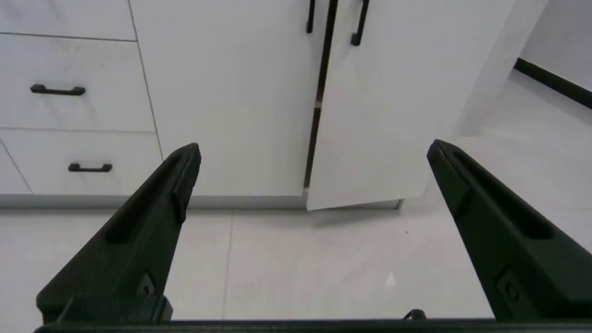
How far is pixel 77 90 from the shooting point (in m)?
0.678

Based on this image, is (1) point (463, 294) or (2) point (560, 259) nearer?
(2) point (560, 259)

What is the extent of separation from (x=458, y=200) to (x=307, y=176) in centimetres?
81.5

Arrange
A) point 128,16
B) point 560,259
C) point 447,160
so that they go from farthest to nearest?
point 128,16 > point 447,160 > point 560,259

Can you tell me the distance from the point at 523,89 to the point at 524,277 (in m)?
2.607

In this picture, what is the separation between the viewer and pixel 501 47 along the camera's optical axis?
1.319 meters

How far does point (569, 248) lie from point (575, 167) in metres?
1.858

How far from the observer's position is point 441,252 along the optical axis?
3.123 ft

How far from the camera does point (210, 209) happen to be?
100.0cm

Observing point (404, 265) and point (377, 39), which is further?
point (404, 265)

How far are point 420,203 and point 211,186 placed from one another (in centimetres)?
74.4

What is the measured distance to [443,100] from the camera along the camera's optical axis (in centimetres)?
76.6

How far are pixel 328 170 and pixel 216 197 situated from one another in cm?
36.9

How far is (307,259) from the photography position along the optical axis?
2.909 ft

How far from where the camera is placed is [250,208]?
1.018 meters

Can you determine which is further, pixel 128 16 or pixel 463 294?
pixel 463 294

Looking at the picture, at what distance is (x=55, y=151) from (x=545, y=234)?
38.67 inches

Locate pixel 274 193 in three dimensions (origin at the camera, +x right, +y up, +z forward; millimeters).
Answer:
(-62, -69, 922)

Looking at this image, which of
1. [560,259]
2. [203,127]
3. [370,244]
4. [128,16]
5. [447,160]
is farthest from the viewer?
[370,244]

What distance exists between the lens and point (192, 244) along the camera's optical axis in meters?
0.892

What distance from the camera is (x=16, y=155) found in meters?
0.784

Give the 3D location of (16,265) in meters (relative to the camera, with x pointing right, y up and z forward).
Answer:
(-0.735, -0.250, 0.800)

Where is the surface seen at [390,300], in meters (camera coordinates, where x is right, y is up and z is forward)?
(0.258, -0.346, 0.812)
